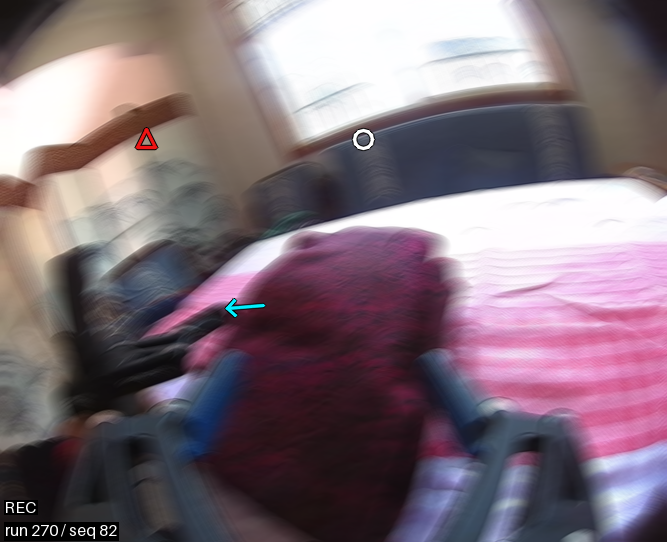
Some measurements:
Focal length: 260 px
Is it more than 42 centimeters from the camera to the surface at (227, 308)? no
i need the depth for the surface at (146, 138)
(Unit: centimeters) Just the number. 138
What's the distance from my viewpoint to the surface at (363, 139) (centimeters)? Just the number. 132
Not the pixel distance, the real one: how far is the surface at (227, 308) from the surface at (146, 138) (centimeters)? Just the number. 216
